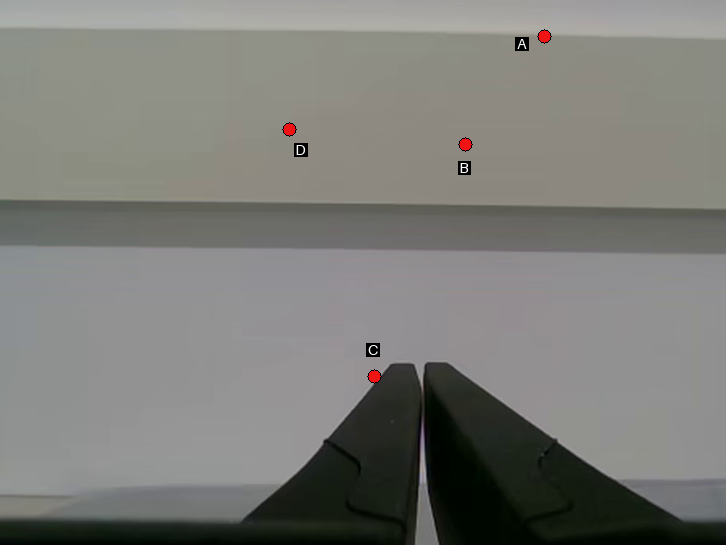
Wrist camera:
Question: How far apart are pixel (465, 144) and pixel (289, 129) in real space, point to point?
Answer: 12.1 centimeters.

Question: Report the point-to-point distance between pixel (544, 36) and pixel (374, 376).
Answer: 29.8 centimeters.

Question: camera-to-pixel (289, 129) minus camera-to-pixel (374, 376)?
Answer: -11.5 centimeters.

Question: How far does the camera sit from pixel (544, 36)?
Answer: 41.4 centimeters.

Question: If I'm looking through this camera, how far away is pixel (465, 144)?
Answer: 43.6 centimeters.

